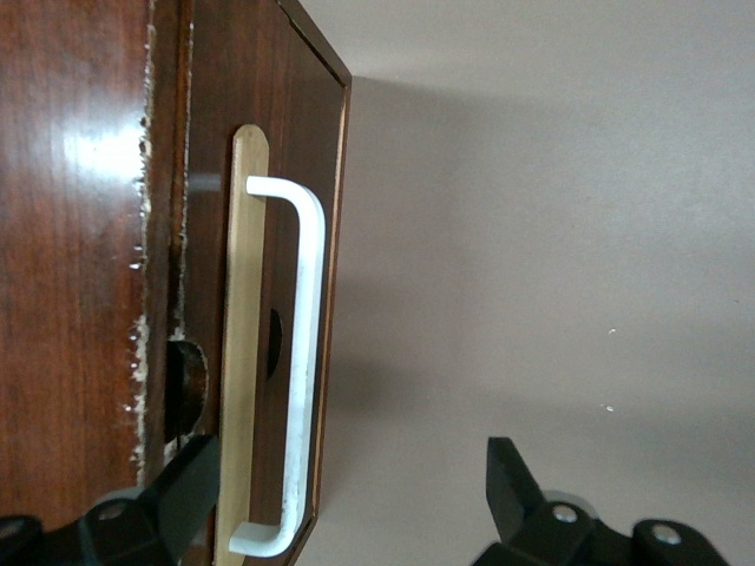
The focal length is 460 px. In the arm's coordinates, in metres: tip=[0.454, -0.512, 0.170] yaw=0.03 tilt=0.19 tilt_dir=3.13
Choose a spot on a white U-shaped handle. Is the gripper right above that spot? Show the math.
White U-shaped handle: pixel (253, 539)
Where the gripper would land: (412, 351)
Offset right in the image ~ -0.054 m
Offset up in the image ~ -0.051 m
Image right, in the arm's axes = (cos(yaw), sin(yaw)) = (cos(0.03), sin(0.03)) = (1.000, 0.030)
Image up, in the arm's axes = (-sin(yaw), cos(yaw)) = (-0.030, 1.000)
Move = offset right * image right + offset up * image up = -0.054 * (1.000, 0.030) + (-0.051) * (-0.030, 1.000) = (-0.052, -0.053) m
New position = tip + move = (0.454, -0.512) + (-0.052, -0.053) = (0.402, -0.565) m
Distance to move = sqrt((-0.052)**2 + (-0.053)**2) = 0.074 m
Lined up (within 0.02 m)? 0.074 >= 0.02, so no
